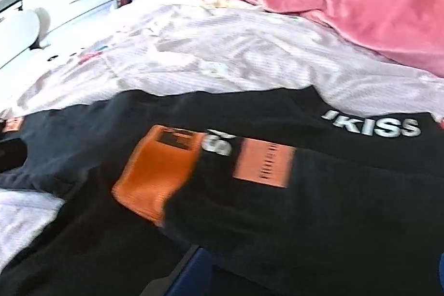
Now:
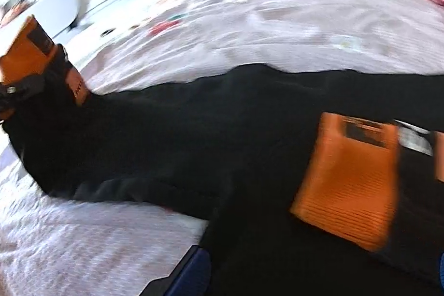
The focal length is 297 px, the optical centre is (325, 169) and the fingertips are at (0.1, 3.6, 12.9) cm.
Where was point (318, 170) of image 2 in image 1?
[131, 167]
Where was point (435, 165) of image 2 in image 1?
[234, 164]
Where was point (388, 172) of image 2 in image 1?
[184, 169]
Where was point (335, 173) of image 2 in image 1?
[142, 169]
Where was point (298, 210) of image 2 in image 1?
[113, 194]
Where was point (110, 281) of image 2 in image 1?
[13, 240]
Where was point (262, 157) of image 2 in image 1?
[110, 159]
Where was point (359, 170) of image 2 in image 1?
[161, 166]
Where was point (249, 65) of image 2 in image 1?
[129, 91]
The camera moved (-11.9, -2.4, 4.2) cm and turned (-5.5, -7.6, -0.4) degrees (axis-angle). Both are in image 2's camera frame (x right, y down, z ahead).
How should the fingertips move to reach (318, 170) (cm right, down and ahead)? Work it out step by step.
Match in image 1: (131, 167)
Lens distortion: too large to triangulate
Depth by eye ≈ 17.0 cm
Right of the camera = (x − centre x) × depth / focal length = (318 − 325) × 17.0 / 297 = -0.4 cm
Down from the camera = (y − centre y) × depth / focal length = (170 − 169) × 17.0 / 297 = 0.1 cm
From the fingertips = (right, down, depth) − fingertips = (-0.4, 0.1, 17.0) − (0.1, 3.6, 12.9) = (-0.5, -3.5, 4.1) cm
Between the fingers? no
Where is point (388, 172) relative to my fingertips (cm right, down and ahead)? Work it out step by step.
Match in image 1: (184, 169)
Lens distortion: too large to triangulate
Depth by eye ≈ 18.1 cm
Right of the camera = (x − centre x) × depth / focal length = (388 − 325) × 18.1 / 297 = 3.8 cm
Down from the camera = (y − centre y) × depth / focal length = (172 − 169) × 18.1 / 297 = 0.2 cm
From the fingertips = (right, down, depth) − fingertips = (3.8, 0.2, 18.1) − (0.1, 3.6, 12.9) = (3.7, -3.4, 5.2) cm
Between the fingers? no
